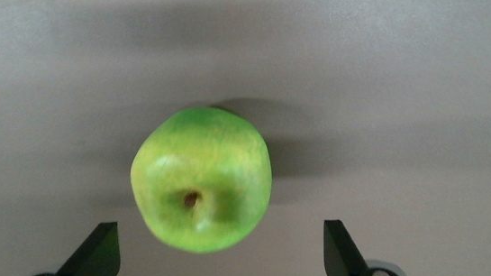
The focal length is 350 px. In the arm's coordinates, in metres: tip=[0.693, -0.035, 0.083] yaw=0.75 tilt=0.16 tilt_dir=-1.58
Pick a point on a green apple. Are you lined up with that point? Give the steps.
Green apple: at (201, 176)
Going straight down, the gripper lands at: (227, 206)
Gap right in the image ≈ -0.013 m
Gap up in the image ≈ 0.017 m
Image right, in the arm's axes = (cos(yaw), sin(yaw)) = (cos(0.75), sin(0.75)) = (0.732, 0.682)
Image up, in the arm's axes = (-sin(yaw), cos(yaw)) = (-0.682, 0.732)
Move = gap right * image right + gap up * image up = -0.013 * (0.732, 0.682) + 0.017 * (-0.682, 0.732) = (-0.021, 0.004) m
Goal = tip + move = (0.693, -0.035) + (-0.021, 0.004) = (0.672, -0.031) m
Distance to move = sqrt((-0.021)^2 + 0.004^2) = 0.021 m
Lined up (within 0.02 m)? 0.021 >= 0.02, so no
